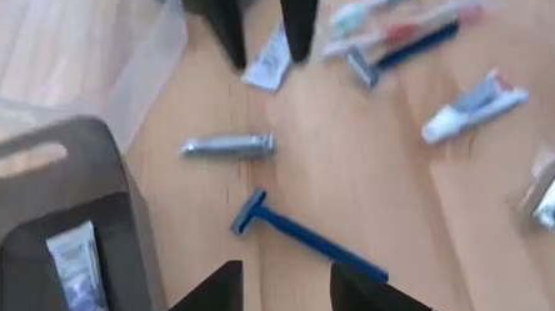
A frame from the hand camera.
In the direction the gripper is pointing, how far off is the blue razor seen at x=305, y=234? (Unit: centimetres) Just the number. 16.5
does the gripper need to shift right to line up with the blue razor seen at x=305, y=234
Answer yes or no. yes
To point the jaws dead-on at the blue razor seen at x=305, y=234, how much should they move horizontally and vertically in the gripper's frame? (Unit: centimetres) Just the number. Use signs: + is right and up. [2.7, -5.6]
